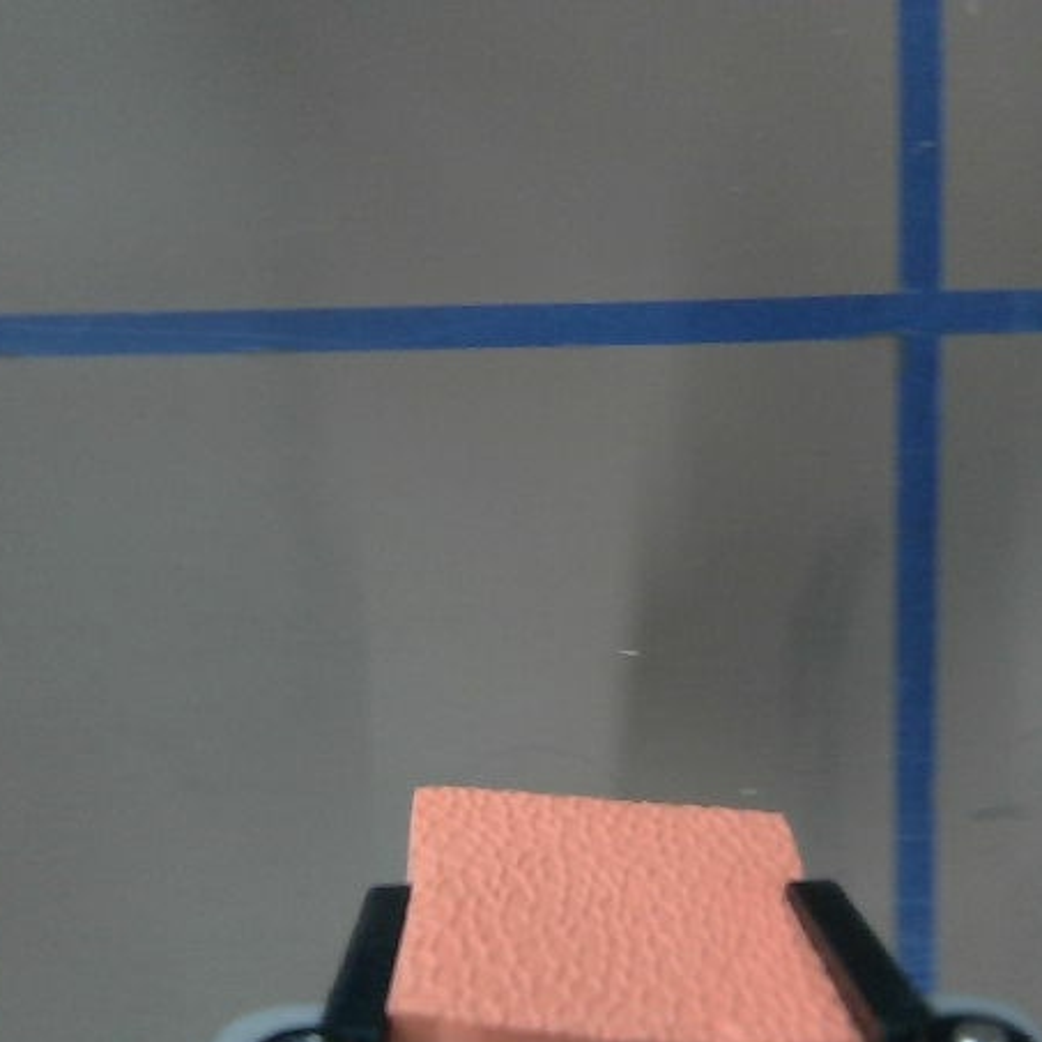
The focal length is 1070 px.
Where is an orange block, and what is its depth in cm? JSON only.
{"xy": [606, 953], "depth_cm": 13.0}
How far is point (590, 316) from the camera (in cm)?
25.0
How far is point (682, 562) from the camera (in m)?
0.26
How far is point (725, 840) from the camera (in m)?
0.16
